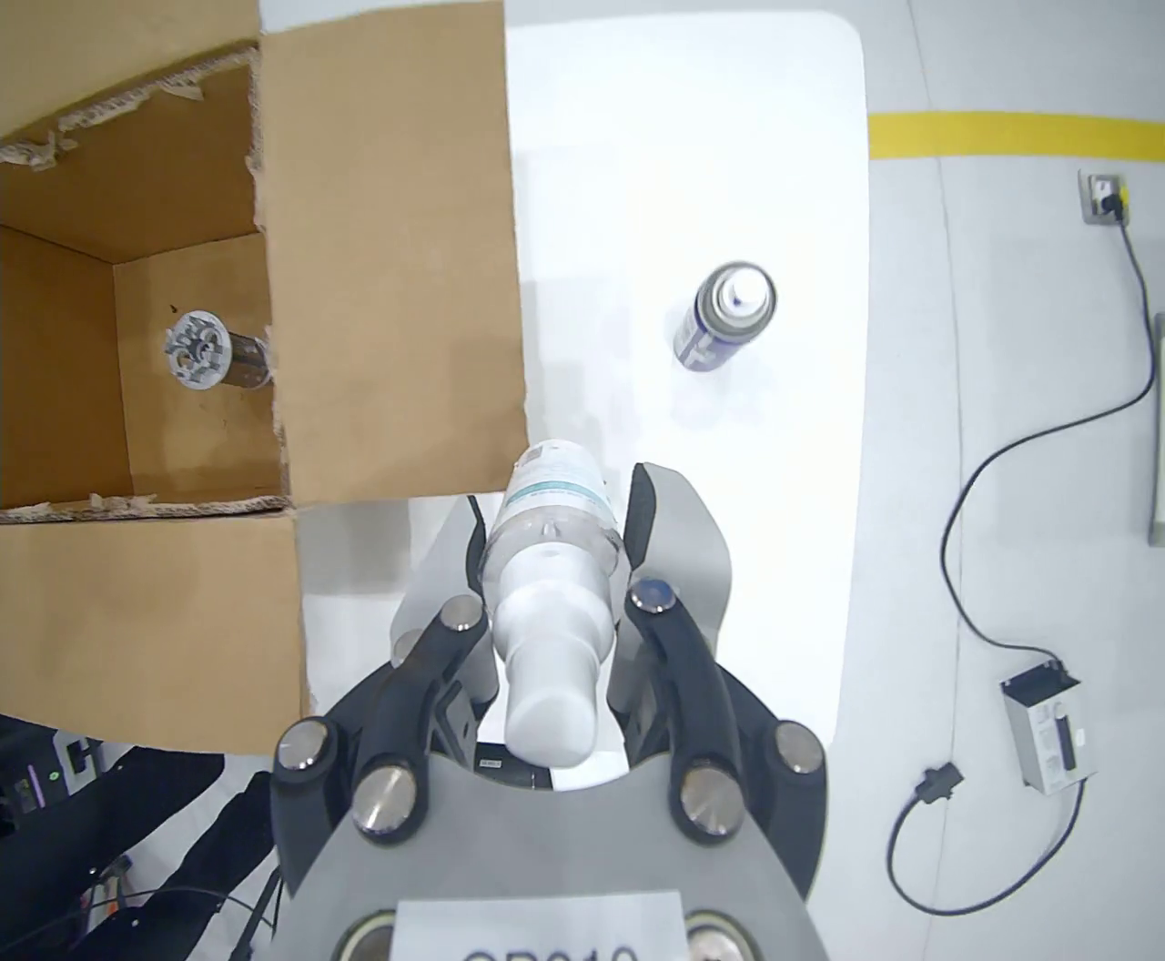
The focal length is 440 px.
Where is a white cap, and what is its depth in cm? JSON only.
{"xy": [746, 288], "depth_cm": 23.6}
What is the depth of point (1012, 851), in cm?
83.1
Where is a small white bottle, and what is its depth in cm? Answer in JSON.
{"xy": [556, 571], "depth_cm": 8.6}
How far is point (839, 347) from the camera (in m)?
0.331
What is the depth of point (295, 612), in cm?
22.3
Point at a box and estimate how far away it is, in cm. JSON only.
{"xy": [313, 185], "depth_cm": 20.7}
